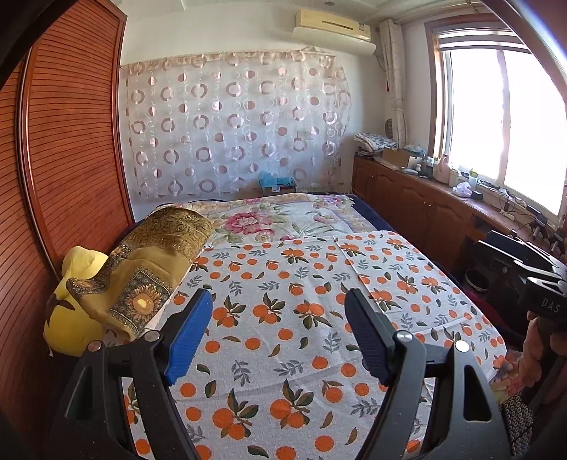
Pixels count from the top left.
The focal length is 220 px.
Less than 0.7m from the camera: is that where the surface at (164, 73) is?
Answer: No
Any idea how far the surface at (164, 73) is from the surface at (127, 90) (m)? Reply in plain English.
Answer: The 3D distance between the surface at (164, 73) and the surface at (127, 90) comes to 0.40m.
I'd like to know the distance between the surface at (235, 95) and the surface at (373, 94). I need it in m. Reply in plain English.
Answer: As the crow flies, the surface at (235, 95) to the surface at (373, 94) is 1.44m.
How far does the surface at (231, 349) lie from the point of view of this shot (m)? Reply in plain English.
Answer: Seen from the camera, the surface at (231, 349) lies at a depth of 0.26m.
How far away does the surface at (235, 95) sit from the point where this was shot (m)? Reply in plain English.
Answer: Seen from the camera, the surface at (235, 95) lies at a depth of 1.63m.
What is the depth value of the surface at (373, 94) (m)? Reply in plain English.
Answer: The photo places the surface at (373, 94) at a depth of 1.81m.
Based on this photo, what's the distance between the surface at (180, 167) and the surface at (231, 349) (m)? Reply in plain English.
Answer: The real-world distance between the surface at (180, 167) and the surface at (231, 349) is approximately 1.95m.
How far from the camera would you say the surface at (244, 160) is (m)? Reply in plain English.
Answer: The surface at (244, 160) appears at a camera distance of 1.94m.
